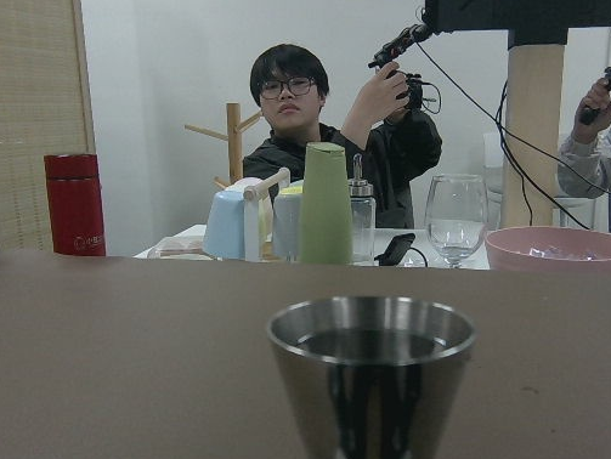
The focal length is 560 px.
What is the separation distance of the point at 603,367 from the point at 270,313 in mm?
263

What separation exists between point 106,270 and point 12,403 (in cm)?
29.1

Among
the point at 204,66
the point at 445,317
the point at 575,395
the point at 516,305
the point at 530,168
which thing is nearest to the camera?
the point at 445,317

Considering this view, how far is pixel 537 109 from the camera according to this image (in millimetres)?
1119

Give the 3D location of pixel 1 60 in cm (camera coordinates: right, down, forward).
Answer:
(-79.6, -44.5, 151.2)

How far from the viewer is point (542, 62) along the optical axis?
1100 millimetres

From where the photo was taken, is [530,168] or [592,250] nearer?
[592,250]

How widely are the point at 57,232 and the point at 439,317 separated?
634 millimetres

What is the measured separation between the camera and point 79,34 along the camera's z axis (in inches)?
69.49

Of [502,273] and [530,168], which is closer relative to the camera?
[502,273]

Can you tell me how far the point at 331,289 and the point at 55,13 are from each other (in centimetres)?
151.2

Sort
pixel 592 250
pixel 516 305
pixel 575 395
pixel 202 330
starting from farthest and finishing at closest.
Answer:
pixel 592 250 → pixel 516 305 → pixel 202 330 → pixel 575 395

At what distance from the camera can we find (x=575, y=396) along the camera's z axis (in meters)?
0.342

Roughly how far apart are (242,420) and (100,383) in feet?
0.364

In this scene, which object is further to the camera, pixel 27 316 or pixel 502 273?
pixel 502 273

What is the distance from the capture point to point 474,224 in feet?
2.181

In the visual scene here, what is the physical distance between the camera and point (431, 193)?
2.246 feet

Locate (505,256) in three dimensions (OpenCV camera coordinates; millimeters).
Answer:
(257, 35, 717)

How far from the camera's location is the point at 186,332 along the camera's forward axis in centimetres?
46.0

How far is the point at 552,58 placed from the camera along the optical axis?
1.098m

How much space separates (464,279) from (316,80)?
927 mm

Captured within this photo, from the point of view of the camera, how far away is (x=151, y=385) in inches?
14.68

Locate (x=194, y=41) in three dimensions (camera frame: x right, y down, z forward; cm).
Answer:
(-48.6, -82.6, 251.6)
